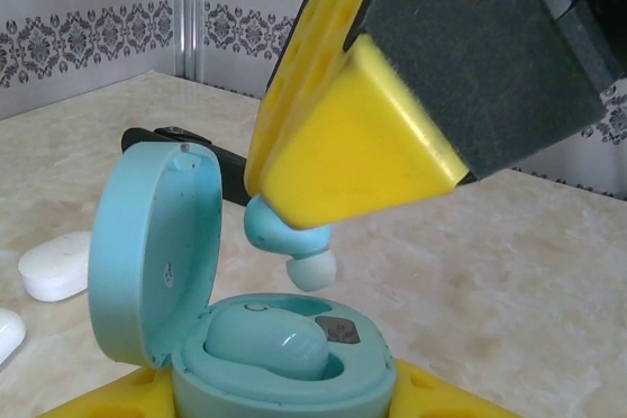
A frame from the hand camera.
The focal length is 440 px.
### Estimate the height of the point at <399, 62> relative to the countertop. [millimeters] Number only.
208

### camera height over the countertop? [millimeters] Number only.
226

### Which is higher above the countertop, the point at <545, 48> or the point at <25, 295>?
point at <545, 48>

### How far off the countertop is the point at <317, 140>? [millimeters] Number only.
192

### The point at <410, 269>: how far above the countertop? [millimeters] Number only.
0

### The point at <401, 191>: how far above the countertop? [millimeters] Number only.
185

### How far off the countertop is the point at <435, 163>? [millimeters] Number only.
193

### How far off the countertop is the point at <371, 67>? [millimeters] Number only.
207

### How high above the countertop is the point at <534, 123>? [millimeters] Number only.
200

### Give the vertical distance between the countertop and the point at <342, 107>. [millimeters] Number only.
200

